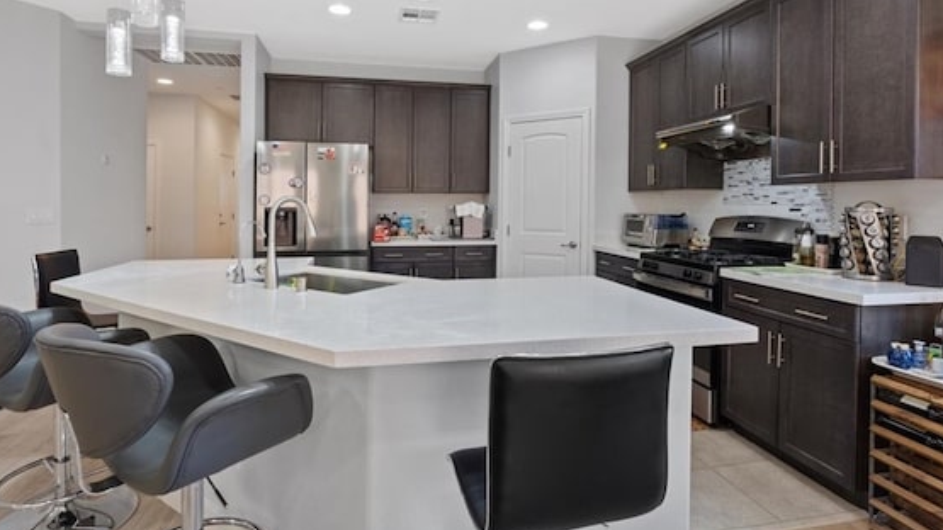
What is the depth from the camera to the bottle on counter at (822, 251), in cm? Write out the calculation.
Opposite edges: (822, 234), (821, 268)
Actual size parallel to the image plane ≈ 18.4 cm
Size in the image = √((822 - 821)² + (268 - 234)²) = 34 px
Focal length ≈ 520 px
Depth = focal length · actual size / size in the image = 520 · 18.4 / 34 = 281.4 cm
